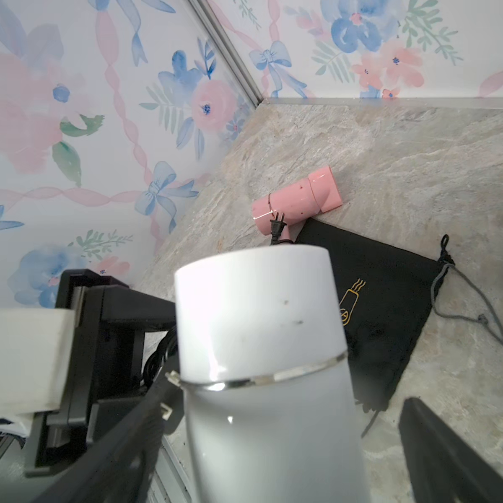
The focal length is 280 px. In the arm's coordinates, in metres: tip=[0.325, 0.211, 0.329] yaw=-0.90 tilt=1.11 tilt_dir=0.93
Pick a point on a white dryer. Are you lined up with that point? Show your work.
White dryer: at (256, 313)
Spot straight below the gripper: (410, 441)
Offset right in the image ~ 0.005 m (as if seen from straight overhead; perspective puts the point's pixel left of the landing spot)
Offset up in the image ~ 0.021 m
Image right, in the arm's axes = (cos(yaw), sin(yaw)) = (cos(-0.90), sin(-0.90)) = (0.622, -0.783)
Image up, in the arm's axes = (-sin(yaw), cos(yaw)) = (0.783, 0.622)
Move = offset right * image right + offset up * image up = 0.005 * (0.622, -0.783) + 0.021 * (0.783, 0.622) = (0.020, 0.009) m
Target = tip + move = (0.325, 0.211) + (0.020, 0.009) = (0.345, 0.220) m
Distance to move = sqrt(0.020**2 + 0.009**2) = 0.022 m
Lined up (within 0.02 m)? 0.022 >= 0.02, so no
